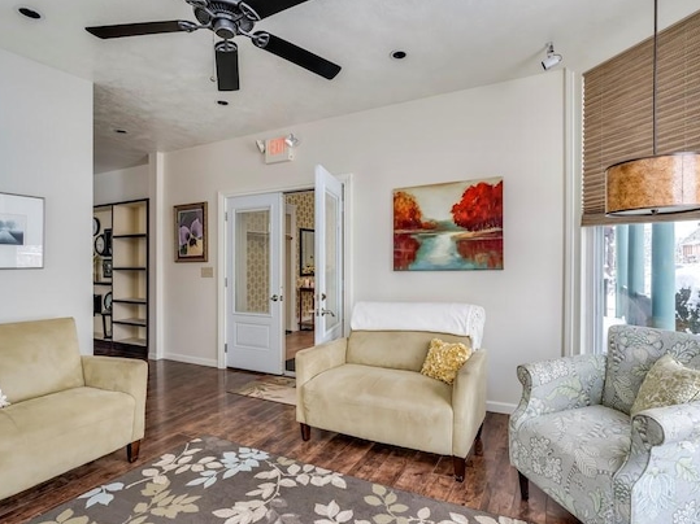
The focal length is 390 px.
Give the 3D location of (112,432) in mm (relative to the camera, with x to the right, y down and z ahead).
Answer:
(-1431, 1034, 2423)

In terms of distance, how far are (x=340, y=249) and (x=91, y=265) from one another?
215 centimetres

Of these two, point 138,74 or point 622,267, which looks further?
point 138,74

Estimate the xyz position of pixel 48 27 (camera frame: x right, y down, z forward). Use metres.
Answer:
(-1.95, -1.52, 2.62)

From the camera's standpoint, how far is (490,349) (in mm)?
3285

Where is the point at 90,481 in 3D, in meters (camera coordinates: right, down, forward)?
(-1.50, 1.28, 2.34)

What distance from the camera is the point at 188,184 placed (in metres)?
5.11

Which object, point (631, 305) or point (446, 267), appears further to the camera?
point (446, 267)

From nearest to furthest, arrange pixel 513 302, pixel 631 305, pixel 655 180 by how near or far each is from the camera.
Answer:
pixel 655 180
pixel 631 305
pixel 513 302

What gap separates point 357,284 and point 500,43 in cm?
237

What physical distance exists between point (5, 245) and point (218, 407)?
2007 mm

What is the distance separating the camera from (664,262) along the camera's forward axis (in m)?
2.37

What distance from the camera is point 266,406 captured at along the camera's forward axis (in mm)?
3524

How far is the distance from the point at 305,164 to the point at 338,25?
1.86 metres

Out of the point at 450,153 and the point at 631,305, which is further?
the point at 450,153

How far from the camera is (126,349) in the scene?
5893 millimetres

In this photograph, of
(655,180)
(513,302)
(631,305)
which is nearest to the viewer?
(655,180)

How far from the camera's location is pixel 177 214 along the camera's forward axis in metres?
5.20

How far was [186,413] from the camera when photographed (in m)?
3.40

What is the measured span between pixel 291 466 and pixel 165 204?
4118 millimetres

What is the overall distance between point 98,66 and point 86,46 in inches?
11.7

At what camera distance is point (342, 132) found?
401 centimetres

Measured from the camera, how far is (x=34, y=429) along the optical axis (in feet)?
6.87
